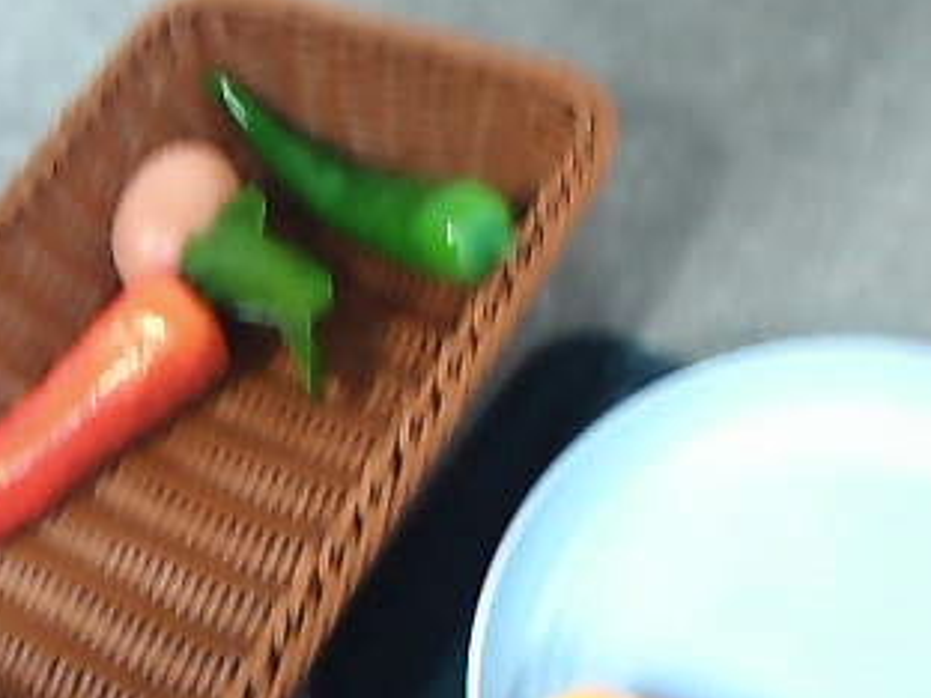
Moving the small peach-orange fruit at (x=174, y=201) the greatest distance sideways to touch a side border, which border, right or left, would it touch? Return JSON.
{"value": "right"}

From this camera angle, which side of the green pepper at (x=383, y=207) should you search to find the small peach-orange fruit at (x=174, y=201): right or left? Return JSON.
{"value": "left"}

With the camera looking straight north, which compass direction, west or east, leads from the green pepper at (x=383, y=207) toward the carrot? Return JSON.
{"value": "west"}

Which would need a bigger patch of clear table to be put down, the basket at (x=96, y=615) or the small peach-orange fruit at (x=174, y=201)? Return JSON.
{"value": "the basket"}

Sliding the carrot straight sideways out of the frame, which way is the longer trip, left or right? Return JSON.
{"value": "right"}

